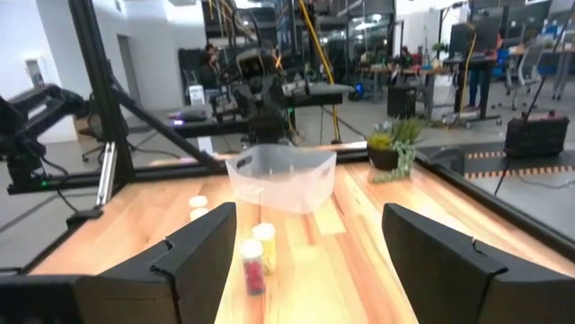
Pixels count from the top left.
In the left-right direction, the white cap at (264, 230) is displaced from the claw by 4 centimeters to the left.
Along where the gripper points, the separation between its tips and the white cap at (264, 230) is 23 centimeters.
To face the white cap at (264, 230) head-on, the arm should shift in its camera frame down.
